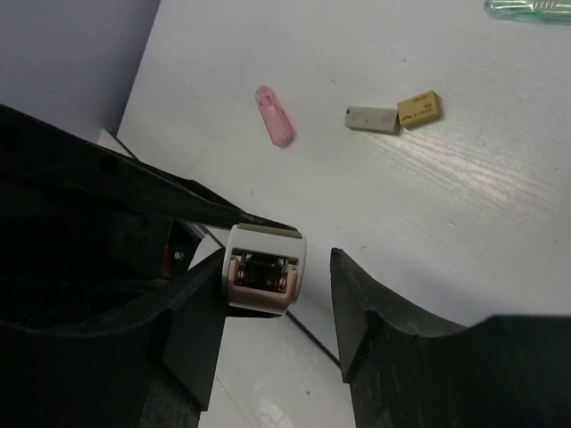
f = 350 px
Do you think the white-and-pink tape case at 263,267 or the pink capsule at 274,116 is closer to the camera? white-and-pink tape case
Let me check the distance from the tan block at 417,108 to the grey block at 371,119. In centimetres, please. Roughly is fine. Just the number. 4
I want to know how far the pink capsule at 274,116 is from the white-and-pink tape case at 263,267. In centimetres, please. Roughly is fine. Just the number. 31
distance from camera to the tan block at 417,108? In centimetres, please. Roughly is fine. Just the number. 30
What's the camera's distance to the grey block at 371,119? In centimetres, please. Roughly is fine. Just the number. 33
does point 538,304 sit closer to the lens than point 452,217 does
Reply YES or NO. YES
How far apart, point to point, are point 128,207 and point 127,75? In centimetres, please. Roughly is fine. Just the number. 66
